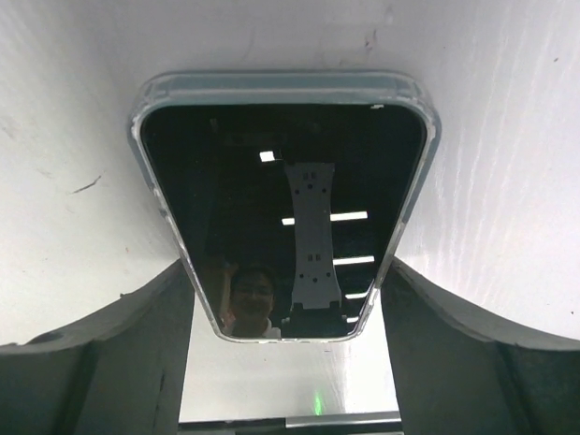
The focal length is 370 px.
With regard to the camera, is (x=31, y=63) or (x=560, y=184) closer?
(x=31, y=63)

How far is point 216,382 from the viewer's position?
0.978 feet

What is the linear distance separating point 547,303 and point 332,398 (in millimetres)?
229

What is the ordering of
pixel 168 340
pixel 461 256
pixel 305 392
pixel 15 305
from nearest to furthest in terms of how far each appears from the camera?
pixel 168 340
pixel 461 256
pixel 15 305
pixel 305 392

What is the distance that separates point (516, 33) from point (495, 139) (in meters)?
0.031

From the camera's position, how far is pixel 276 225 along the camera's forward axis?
0.373ft

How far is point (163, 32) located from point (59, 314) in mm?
180

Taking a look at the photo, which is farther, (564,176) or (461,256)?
(461,256)

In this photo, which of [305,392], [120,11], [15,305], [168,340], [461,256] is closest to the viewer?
[120,11]

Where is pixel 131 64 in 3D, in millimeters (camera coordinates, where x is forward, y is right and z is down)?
(86, -37, -36)

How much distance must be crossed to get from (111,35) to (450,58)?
0.252 feet

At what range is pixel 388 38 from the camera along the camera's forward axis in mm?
81

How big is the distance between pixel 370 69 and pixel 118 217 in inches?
3.90

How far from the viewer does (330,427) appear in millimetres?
413

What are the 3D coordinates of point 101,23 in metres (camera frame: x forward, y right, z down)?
(0.079, -0.041, -0.042)

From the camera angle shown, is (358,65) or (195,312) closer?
(358,65)

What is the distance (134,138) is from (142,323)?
45mm

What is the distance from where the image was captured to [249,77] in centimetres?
8.4

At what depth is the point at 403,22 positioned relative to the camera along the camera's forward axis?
0.078m

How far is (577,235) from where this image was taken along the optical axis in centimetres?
13.7

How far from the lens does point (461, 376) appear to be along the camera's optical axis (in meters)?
0.074

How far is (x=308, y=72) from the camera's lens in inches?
3.38

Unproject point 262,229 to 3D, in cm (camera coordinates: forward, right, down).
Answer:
(11.5, -0.9, 0.4)
